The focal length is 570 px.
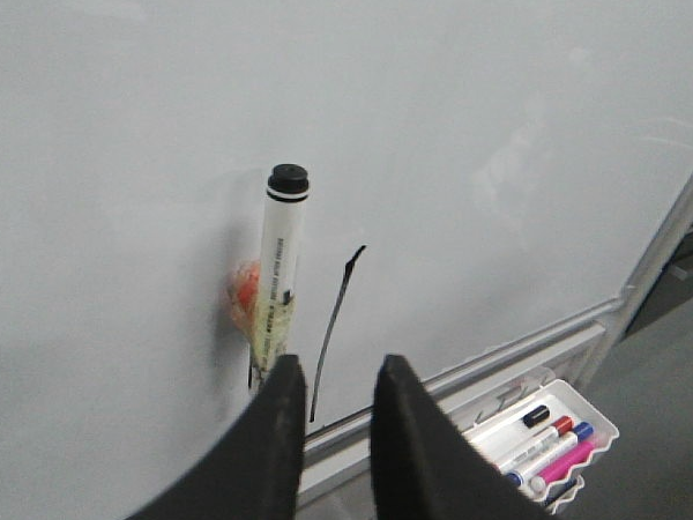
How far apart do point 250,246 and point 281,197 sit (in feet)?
0.13

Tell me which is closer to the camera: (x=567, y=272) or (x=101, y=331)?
(x=101, y=331)

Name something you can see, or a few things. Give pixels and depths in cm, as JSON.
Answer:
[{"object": "marker", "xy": [282, 269], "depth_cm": 21.7}, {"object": "stroke", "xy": [334, 319], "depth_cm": 30.1}, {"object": "white tray", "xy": [516, 413], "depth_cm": 62.7}]

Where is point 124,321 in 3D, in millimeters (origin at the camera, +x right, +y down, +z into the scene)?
(-82, 23, 212)

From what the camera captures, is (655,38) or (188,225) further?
(655,38)

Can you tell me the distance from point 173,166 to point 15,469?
0.438ft

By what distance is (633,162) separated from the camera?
1.412 feet

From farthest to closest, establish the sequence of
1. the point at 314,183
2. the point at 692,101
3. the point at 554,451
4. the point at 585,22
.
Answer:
the point at 554,451 > the point at 692,101 > the point at 585,22 > the point at 314,183

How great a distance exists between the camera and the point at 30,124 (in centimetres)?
15.3

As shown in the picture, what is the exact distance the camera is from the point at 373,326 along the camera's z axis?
33.0 cm

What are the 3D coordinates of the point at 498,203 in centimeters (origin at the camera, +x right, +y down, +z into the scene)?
(9.0, -3.3, 33.8)

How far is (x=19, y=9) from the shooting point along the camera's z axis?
0.446 feet

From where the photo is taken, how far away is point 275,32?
0.18 meters

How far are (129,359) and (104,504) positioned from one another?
8.8 cm

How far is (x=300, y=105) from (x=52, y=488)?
18.5cm

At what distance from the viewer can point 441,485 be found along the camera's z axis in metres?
0.07

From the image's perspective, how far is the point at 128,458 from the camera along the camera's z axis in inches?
10.20

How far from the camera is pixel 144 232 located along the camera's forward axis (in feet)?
0.64
